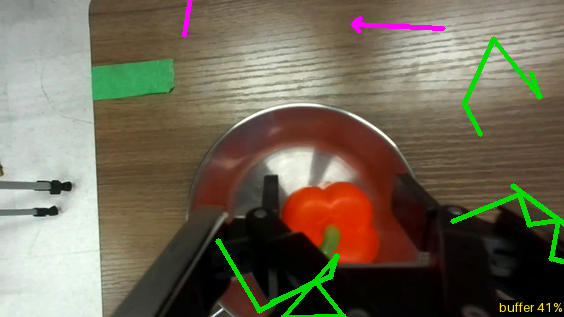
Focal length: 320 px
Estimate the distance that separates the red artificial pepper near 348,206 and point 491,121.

About 11.9 cm.

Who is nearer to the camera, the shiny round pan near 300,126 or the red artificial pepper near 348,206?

The red artificial pepper.

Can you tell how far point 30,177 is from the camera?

About 96.9 cm.

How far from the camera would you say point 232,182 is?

About 21.5 cm.

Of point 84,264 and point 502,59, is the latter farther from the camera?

No.

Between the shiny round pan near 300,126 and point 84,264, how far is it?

About 100.9 cm.

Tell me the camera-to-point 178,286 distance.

About 8.6 cm.

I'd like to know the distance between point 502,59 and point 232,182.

About 19.3 cm.

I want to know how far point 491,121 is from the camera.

About 20.7 cm.

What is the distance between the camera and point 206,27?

About 22.7 cm.

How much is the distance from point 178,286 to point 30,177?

About 114.5 cm.

